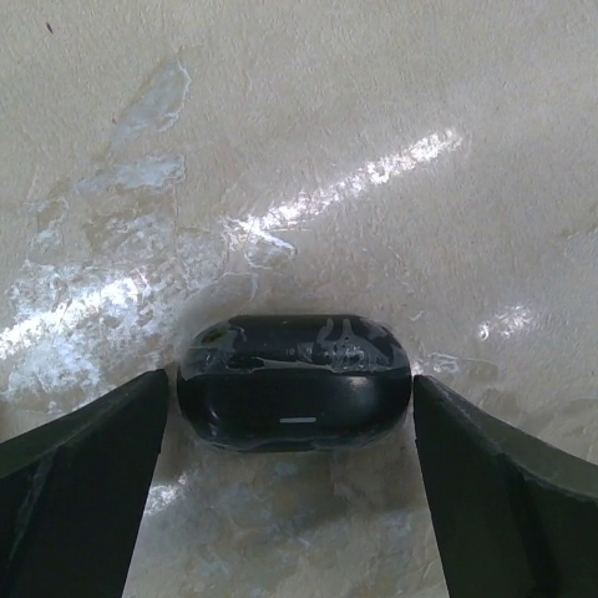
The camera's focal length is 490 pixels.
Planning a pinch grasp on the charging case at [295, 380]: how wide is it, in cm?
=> 3.8 centimeters
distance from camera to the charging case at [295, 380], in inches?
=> 5.1 inches
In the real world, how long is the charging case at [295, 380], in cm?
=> 6.5 centimeters
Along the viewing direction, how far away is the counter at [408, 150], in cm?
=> 15.4 centimeters
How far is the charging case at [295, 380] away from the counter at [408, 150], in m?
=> 0.081 meters
